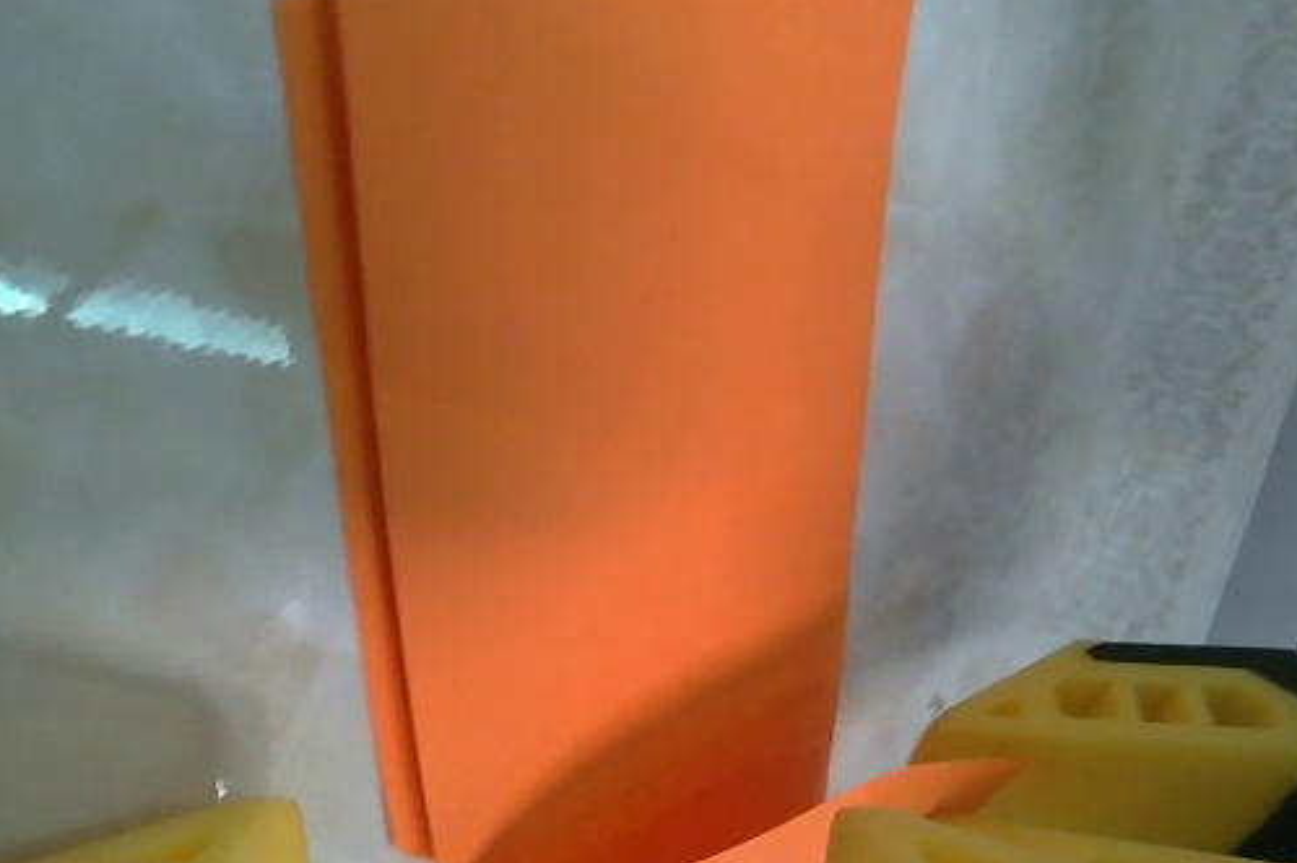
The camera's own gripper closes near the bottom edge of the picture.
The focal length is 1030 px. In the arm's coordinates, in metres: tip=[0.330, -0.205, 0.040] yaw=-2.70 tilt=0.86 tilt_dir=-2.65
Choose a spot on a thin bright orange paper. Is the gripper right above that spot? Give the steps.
Thin bright orange paper: at (596, 196)
Spot straight below the gripper: (389, 737)
Error right in the image ≈ 0.030 m
Error up in the image ≈ 0.053 m
Image right, in the arm's axes = (cos(yaw), sin(yaw)) = (cos(-2.70), sin(-2.70)) = (-0.904, -0.427)
Image up, in the arm's axes = (-sin(yaw), cos(yaw)) = (0.427, -0.904)
Move = error right · image right + error up · image up = 0.030 · (-0.904, -0.427) + 0.053 · (0.427, -0.904) = (-0.004, -0.061) m
New position = tip + move = (0.330, -0.205) + (-0.004, -0.061) = (0.326, -0.266) m
Length of the move = √((-0.004)² + (-0.061)²) = 0.061 m
Lined up (within 0.02 m)? 0.061 ≥ 0.02, so no
